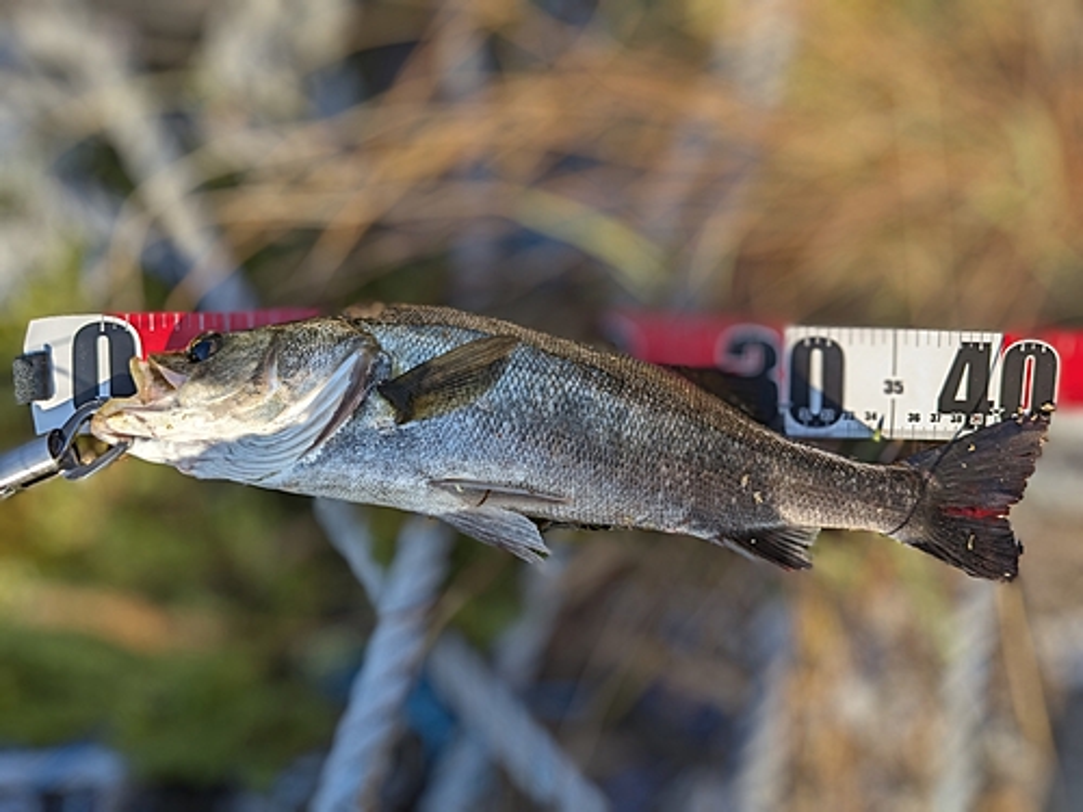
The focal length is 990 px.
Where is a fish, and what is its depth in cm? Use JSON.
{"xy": [546, 442], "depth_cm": 40.2}
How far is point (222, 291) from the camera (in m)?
0.622
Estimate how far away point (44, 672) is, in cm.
60.1
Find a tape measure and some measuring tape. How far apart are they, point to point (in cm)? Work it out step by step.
Tape measure: pixel (109, 351), depth: about 44.5 cm
Measuring tape: pixel (869, 373), depth: about 49.2 cm
Difference across the image: about 35.8 cm
Depth difference = 49.2 - 44.5 = 4.7 cm
Total distance = sqrt(difference across the image^2 + depth difference^2) = sqrt(35.8^2 + 4.7^2) = 36.1 cm
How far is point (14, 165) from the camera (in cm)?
64.5
